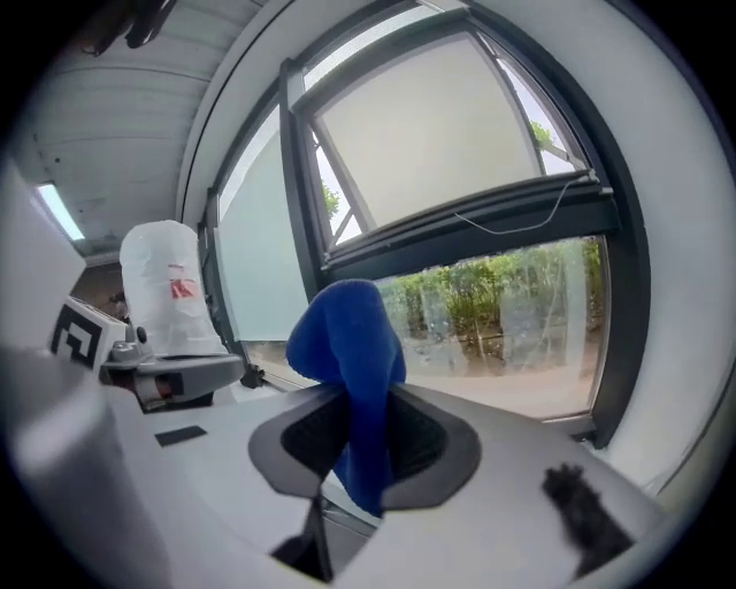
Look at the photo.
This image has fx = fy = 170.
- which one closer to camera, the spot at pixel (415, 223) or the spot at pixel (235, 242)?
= spot at pixel (415, 223)
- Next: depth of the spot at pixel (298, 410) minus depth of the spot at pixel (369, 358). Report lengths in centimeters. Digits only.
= -2.7
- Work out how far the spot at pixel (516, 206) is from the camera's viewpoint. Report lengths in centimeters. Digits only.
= 27.2
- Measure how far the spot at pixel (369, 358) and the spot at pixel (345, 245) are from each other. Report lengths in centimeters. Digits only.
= 48.3
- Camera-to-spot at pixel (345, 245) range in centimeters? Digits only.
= 52.9
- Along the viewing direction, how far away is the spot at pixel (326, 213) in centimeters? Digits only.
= 62.5
